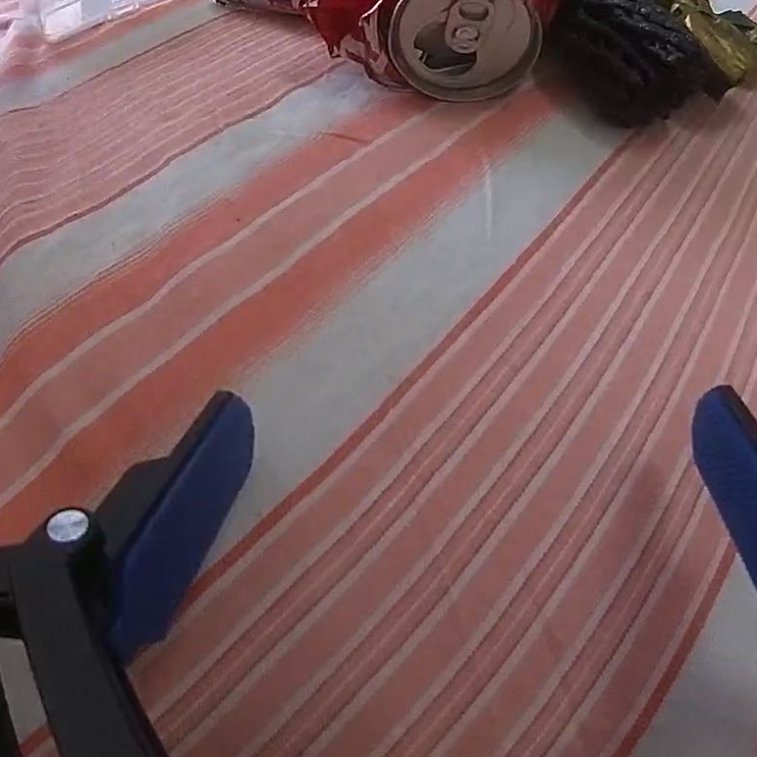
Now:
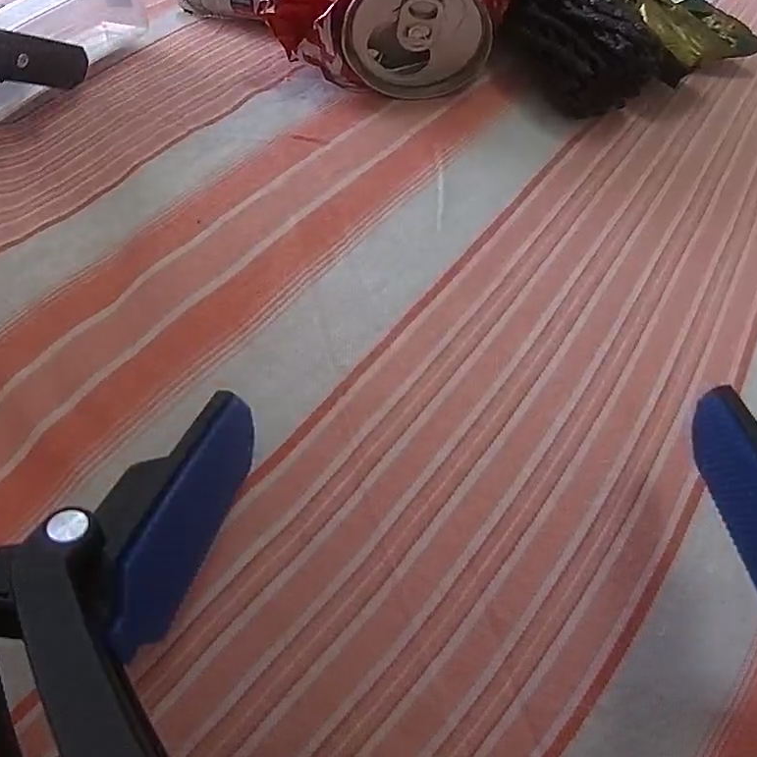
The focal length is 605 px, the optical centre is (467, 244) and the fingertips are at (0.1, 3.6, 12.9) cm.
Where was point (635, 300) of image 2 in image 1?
[685, 316]
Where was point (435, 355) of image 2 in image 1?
[488, 367]
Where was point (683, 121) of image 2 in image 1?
[725, 134]
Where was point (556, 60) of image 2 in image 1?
[605, 68]
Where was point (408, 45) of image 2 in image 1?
[456, 46]
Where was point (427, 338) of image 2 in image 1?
[480, 349]
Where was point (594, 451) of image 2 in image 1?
[649, 466]
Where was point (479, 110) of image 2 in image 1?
[525, 115]
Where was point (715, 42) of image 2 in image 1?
out of view
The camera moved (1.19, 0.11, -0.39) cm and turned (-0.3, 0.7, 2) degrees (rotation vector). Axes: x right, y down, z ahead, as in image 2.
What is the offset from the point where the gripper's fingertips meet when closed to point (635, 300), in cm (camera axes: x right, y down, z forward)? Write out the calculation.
Same point in image 1: (685, 316)
Lens distortion: too large to triangulate
Estimated depth ≈ 16.1 cm
Right of the camera = (x - centre x) × depth / focal length = (635 - 467) × 16.1 / 605 = 4.5 cm
Down from the camera = (y - centre y) × depth / focal length = (300 - 244) × 16.1 / 605 = 1.5 cm
Offset = (right, down, depth) - fingertips = (4.5, 1.5, 16.1) - (0.1, 3.6, 12.9) = (4.4, -2.1, 3.2) cm
Would the fingertips close on that exact spot? no
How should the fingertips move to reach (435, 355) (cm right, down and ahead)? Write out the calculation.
Same point in image 1: (488, 367)
Lens distortion: small
With the camera's turn undone = (488, 367) rotated by (0.3, -0.7, -2) degrees = (485, 363)
Shift in x = 485 - 435 = 50 px
Pixels from centre = 485 - 467 = 18 px
Depth = (focal length × move right - pixels from centre × move ahead) / shift = (605 × 1.19 - 18 × (-0.39)) / 50 = (719.95 - (-7.02)) / 50 = 726.97 / 50 = 14.5 cm
Right of the camera = (x - centre x) × depth / focal length = (435 - 467) × 14.5 / 605 = -0.8 cm
Down from the camera = (y - centre y) × depth / focal length = (355 - 244) × 14.5 / 605 = 2.7 cm
Offset = (right, down, depth) - fingertips = (-0.8, 2.7, 14.5) - (0.1, 3.6, 12.9) = (-0.9, -0.9, 1.6) cm
Would the fingertips close on that exact spot? no
